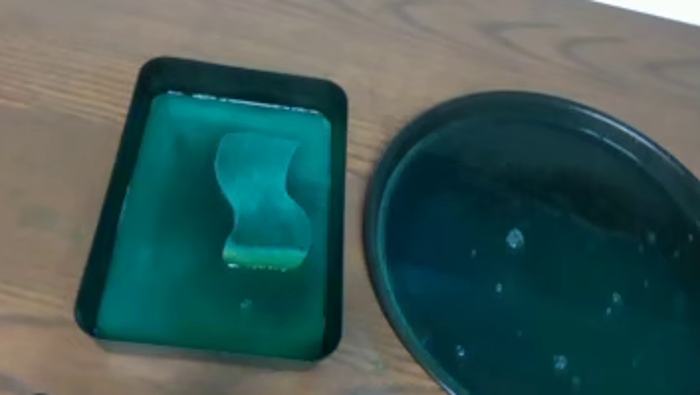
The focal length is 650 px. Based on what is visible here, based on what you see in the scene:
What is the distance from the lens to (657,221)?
0.621 metres

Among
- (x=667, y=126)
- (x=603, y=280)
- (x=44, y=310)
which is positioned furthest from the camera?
(x=667, y=126)

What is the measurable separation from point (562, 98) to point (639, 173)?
106 millimetres

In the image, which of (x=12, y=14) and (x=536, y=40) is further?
(x=536, y=40)

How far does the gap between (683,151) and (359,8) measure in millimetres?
376

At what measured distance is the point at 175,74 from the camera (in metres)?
0.588

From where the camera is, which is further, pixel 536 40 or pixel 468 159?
pixel 536 40

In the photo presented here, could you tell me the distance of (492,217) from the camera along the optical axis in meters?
0.584

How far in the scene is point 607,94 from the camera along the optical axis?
717 mm

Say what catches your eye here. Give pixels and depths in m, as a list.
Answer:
- sponge (262, 203): 0.520 m
- green tray (108, 272): 0.485 m

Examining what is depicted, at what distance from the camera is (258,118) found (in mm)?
597

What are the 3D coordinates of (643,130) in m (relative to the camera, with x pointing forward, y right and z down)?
(0.697, 0.311, -0.072)

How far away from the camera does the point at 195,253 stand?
51.1 cm

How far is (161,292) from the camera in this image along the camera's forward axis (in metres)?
0.487

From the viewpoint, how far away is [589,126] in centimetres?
66.3

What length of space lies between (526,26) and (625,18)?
14.2cm

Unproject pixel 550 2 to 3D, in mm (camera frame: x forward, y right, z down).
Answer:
(788, 240, -234)

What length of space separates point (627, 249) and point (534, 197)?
0.094 metres
